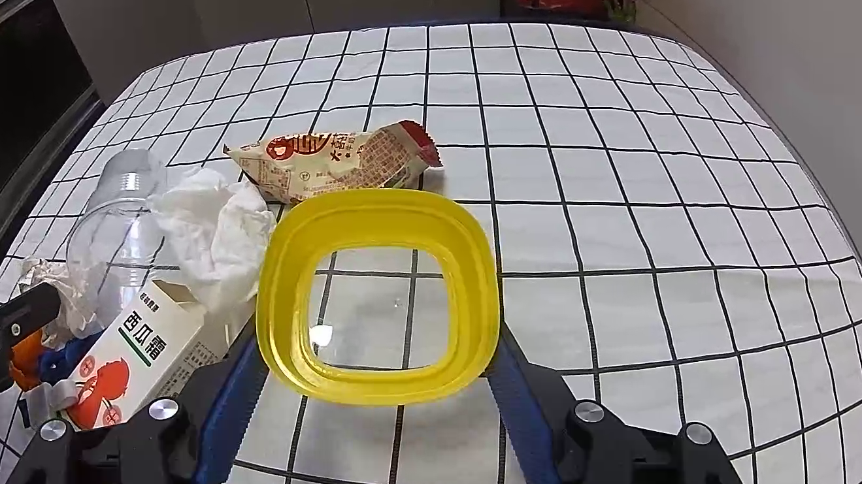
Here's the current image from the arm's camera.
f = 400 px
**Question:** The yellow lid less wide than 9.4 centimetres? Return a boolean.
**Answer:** true

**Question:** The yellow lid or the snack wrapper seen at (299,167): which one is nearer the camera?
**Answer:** The yellow lid, it seems.

